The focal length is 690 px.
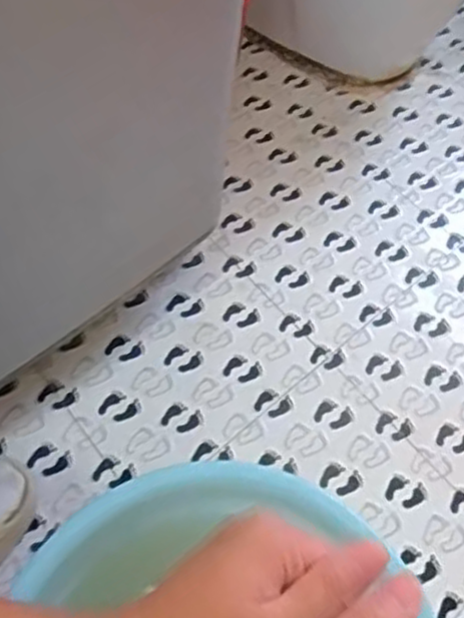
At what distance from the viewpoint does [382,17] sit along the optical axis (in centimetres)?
117.5

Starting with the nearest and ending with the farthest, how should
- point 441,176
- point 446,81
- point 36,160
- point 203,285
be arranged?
point 36,160 < point 203,285 < point 441,176 < point 446,81

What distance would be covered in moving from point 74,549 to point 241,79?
90.3 cm

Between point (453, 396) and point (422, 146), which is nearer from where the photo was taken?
point (453, 396)

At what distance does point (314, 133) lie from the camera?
3.804ft

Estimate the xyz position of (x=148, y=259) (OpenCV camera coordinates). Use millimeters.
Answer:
(-96, -60, 805)

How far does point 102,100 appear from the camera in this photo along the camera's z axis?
631mm

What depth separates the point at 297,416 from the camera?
3.021 ft

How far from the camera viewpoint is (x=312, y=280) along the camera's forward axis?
101.9cm

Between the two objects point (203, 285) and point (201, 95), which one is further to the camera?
point (203, 285)

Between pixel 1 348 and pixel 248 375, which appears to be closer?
pixel 1 348

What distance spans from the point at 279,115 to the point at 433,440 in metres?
0.59

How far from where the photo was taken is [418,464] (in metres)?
0.90

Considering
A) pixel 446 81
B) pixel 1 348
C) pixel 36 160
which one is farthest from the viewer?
pixel 446 81

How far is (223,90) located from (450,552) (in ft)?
1.94

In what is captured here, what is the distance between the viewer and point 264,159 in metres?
1.12

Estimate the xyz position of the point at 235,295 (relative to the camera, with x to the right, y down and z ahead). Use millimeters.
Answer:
(5, -23, 996)

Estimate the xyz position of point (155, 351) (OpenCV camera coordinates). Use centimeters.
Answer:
(-10.1, 5.1, 94.6)

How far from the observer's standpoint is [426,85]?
4.066 ft

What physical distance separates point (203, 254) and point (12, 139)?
17.27 inches

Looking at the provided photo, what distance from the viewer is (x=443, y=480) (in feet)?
2.92

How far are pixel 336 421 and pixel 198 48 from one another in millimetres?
512

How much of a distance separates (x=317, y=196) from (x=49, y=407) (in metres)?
0.51
